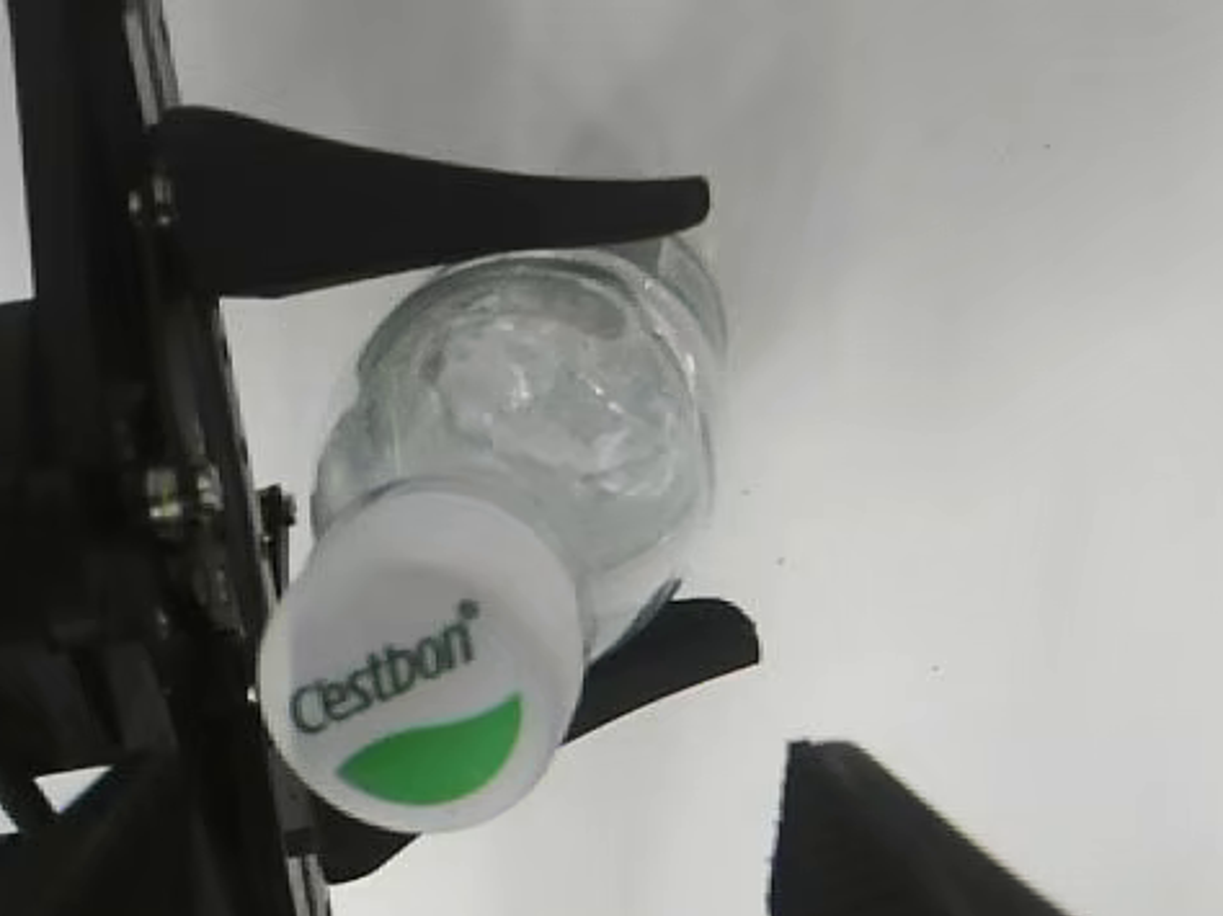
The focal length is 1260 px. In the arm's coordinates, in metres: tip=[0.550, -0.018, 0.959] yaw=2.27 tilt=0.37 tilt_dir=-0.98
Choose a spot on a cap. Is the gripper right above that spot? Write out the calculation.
Cap: pixel (421, 692)
Spot straight below the gripper: (508, 805)
Offset right in the image ~ -0.007 m
Offset up in the image ~ 0.013 m
Image right, in the arm's axes = (cos(yaw), sin(yaw)) = (cos(2.27), sin(2.27)) = (-0.644, 0.765)
Image up, in the arm's axes = (-sin(yaw), cos(yaw)) = (-0.765, -0.644)
Move = offset right * image right + offset up * image up = -0.007 * (-0.644, 0.765) + 0.013 * (-0.765, -0.644) = (-0.005, -0.014) m
Target = tip + move = (0.550, -0.018) + (-0.005, -0.014) = (0.545, -0.032) m
Length of the move = sqrt((-0.005)**2 + (-0.014)**2) = 0.015 m
Lined up (within 0.02 m)? 0.015 < 0.02, so yes
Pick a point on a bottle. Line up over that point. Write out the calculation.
Bottle: pixel (545, 416)
Spot straight below the gripper: (508, 805)
Offset right in the image ~ -0.014 m (measured in the arm's xy plane; from this camera angle, the point appears right of the landing spot)
Offset up in the image ~ 0.025 m
Image right, in the arm's axes = (cos(yaw), sin(yaw)) = (cos(2.27), sin(2.27)) = (-0.644, 0.765)
Image up, in the arm's axes = (-sin(yaw), cos(yaw)) = (-0.765, -0.644)
Move = offset right * image right + offset up * image up = -0.014 * (-0.644, 0.765) + 0.025 * (-0.765, -0.644) = (-0.010, -0.027) m
Target = tip + move = (0.550, -0.018) + (-0.010, -0.027) = (0.540, -0.045) m
Length of the move = sqrt((-0.010)**2 + (-0.027)**2) = 0.029 m
Lined up before moving (within 0.02 m)? 0.029 >= 0.02, so no
